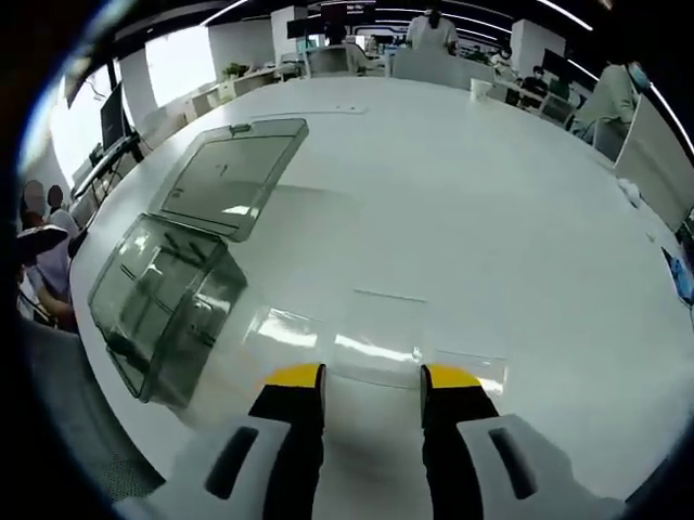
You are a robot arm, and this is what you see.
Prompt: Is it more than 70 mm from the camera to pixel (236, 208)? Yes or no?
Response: yes

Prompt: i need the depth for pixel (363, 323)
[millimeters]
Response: 139 mm

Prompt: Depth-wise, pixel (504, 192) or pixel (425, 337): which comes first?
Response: pixel (425, 337)

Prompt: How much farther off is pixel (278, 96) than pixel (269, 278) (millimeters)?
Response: 413 mm

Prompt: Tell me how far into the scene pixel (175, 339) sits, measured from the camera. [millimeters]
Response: 89 mm

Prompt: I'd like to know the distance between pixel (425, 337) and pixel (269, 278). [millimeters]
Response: 117 mm

